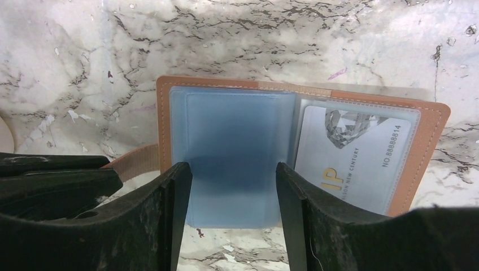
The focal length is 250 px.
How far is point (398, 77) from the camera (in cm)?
13.4
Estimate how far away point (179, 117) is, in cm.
14.3
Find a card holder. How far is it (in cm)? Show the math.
Pixel: (238, 125)
Opposite edges: (159, 150), (425, 166)
Size in the image = √((425 − 159)² + (166 − 150)²) = 266 px
Physical size ≈ 15.8 cm
Depth = focal length × physical size / size in the image = 250 × 15.8 / 266 = 14.8 cm
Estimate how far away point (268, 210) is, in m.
0.17
